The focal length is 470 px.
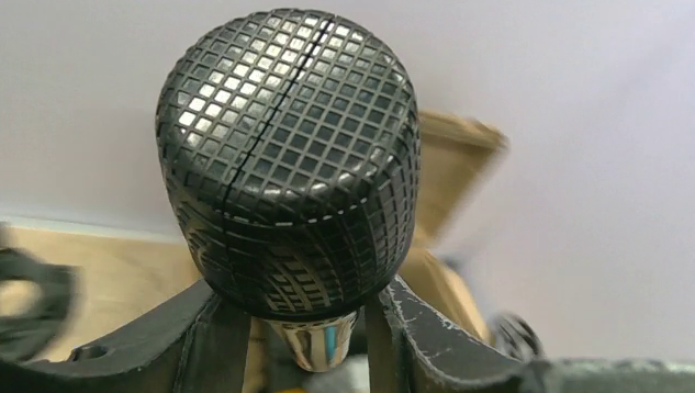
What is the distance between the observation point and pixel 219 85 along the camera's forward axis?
0.276 ft

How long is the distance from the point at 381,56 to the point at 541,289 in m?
1.00

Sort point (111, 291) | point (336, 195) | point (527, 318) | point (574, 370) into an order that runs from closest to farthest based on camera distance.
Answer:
point (574, 370)
point (336, 195)
point (111, 291)
point (527, 318)

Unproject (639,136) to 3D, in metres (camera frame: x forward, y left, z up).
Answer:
(0.867, -0.534, 0.110)

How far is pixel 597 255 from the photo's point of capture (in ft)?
2.96

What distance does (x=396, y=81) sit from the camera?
8.7 centimetres

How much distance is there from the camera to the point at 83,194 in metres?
0.70

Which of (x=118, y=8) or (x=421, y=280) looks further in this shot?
(x=421, y=280)

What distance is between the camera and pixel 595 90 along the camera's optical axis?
85.4 centimetres

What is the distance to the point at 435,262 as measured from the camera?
0.82m

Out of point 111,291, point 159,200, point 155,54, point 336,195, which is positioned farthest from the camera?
point 159,200

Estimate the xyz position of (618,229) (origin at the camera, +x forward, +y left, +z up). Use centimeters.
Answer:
(87.5, -49.7, -6.1)

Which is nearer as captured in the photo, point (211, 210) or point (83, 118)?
point (211, 210)

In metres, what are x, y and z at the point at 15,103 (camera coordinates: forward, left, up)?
(0.567, 0.413, 0.115)

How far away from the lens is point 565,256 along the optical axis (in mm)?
954

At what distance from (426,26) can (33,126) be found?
1.781 ft

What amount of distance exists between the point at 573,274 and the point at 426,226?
0.34m

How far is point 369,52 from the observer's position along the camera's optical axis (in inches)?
3.51

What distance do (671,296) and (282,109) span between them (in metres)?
0.91

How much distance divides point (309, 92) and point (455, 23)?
2.115 feet

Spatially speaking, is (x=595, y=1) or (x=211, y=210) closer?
(x=211, y=210)

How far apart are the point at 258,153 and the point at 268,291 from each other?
0.097ft

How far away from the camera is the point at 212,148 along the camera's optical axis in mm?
79
